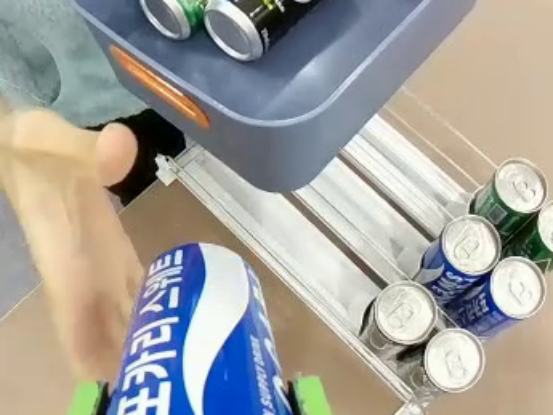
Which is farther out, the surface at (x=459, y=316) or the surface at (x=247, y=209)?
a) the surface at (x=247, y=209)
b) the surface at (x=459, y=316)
a
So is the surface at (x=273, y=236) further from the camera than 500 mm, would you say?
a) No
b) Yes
b
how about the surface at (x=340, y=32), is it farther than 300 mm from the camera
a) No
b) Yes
b
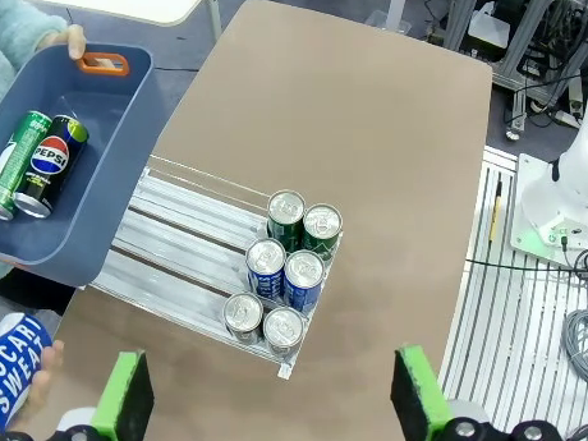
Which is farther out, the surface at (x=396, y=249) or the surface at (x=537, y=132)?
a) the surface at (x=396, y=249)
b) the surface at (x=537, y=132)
b
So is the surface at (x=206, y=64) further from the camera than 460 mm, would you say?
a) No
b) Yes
b
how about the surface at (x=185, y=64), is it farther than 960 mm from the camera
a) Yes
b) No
a
